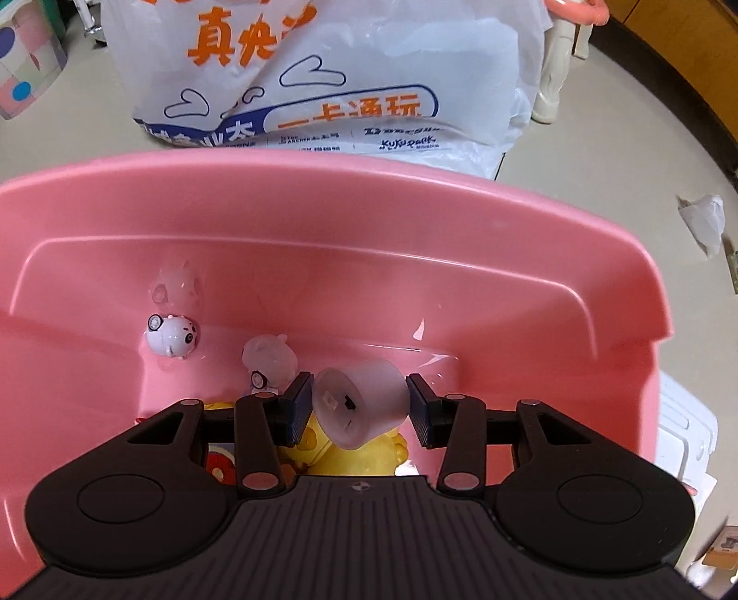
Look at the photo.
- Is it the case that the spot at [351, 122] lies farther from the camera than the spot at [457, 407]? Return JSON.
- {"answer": true}
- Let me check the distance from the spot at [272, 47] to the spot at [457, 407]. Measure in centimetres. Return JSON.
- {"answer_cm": 23.0}
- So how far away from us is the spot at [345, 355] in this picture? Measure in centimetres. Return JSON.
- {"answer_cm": 20.1}
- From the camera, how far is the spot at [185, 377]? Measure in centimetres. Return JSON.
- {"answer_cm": 19.0}
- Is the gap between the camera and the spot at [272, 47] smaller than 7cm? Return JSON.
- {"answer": false}
